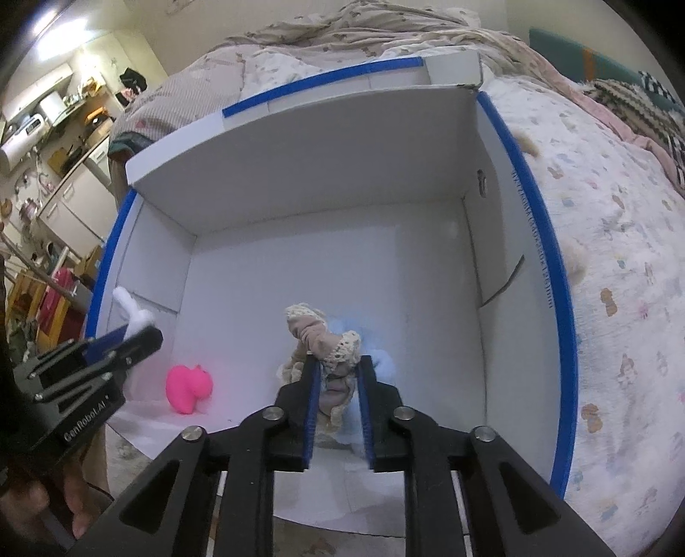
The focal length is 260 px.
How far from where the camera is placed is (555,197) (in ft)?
0.74

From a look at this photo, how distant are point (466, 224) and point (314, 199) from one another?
0.14 metres

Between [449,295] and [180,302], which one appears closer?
[449,295]

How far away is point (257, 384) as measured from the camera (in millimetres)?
219

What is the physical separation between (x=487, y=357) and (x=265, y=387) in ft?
0.60

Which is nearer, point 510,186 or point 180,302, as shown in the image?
point 510,186

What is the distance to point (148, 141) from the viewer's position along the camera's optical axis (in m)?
0.37

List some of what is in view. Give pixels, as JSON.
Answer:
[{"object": "bed", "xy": [620, 240]}]

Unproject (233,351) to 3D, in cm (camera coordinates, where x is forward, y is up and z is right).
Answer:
(23.7, -5.2, -10.3)

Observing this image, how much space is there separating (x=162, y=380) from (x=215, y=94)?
712 millimetres

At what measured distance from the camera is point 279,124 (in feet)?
0.52

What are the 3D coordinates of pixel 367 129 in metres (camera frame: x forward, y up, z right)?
(0.161, 0.121, 0.020)

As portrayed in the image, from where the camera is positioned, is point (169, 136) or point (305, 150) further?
point (169, 136)

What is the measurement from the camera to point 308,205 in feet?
0.82

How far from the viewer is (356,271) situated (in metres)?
0.23

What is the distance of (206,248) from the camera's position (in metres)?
0.29

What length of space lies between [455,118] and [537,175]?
0.17 metres

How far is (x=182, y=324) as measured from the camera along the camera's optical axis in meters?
0.27
